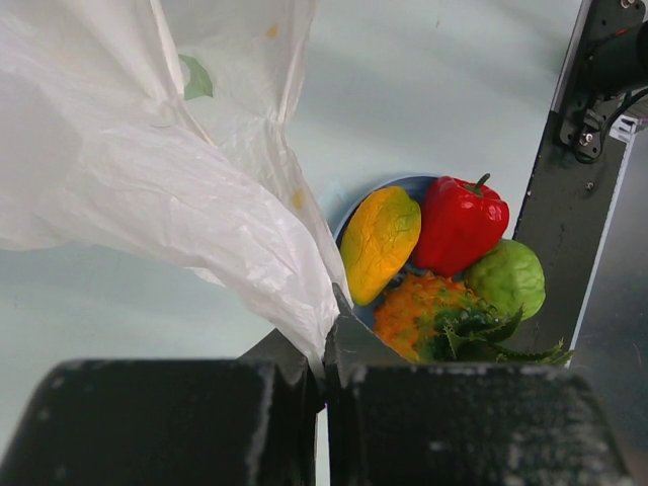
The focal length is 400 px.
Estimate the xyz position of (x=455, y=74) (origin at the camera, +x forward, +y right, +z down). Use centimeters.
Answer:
(40.6, 13.2, -17.7)

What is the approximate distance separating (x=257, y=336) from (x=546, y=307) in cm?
32.6

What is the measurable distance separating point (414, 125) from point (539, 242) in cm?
19.7

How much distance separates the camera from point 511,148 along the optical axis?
430 millimetres

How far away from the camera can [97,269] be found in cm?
31.9

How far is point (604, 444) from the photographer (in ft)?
0.101

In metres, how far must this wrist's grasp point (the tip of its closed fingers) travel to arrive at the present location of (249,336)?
0.228

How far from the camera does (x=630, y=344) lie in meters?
0.491

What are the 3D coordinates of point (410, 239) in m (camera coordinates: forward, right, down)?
(0.331, 0.069, -0.006)

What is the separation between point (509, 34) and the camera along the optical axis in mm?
424

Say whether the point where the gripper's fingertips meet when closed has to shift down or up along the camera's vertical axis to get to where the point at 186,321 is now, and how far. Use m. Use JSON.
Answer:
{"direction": "down", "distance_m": 0.047}

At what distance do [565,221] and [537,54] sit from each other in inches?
7.46

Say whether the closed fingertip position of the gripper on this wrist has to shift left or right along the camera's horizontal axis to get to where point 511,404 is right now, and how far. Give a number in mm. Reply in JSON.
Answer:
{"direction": "right", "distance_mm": 17}

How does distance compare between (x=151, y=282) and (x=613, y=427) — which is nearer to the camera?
(x=151, y=282)

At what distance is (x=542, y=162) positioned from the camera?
0.440 meters

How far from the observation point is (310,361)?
0.261 feet

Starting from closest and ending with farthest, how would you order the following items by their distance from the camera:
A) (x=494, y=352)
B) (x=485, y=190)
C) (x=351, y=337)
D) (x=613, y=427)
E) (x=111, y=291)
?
(x=351, y=337), (x=494, y=352), (x=111, y=291), (x=485, y=190), (x=613, y=427)

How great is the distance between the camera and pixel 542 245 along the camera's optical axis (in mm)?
443

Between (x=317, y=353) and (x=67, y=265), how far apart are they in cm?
30.8

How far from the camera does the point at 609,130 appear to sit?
45.8 centimetres

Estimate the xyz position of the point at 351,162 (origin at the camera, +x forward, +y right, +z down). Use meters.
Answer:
(0.378, 0.023, -0.080)

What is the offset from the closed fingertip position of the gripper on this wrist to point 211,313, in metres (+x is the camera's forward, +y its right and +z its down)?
(0.197, -0.100, 0.041)

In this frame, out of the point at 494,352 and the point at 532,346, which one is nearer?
the point at 494,352

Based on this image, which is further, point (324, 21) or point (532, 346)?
point (532, 346)

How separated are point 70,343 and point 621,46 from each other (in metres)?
0.587

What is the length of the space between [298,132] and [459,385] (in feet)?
1.151

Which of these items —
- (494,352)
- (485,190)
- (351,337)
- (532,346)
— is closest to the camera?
(351,337)
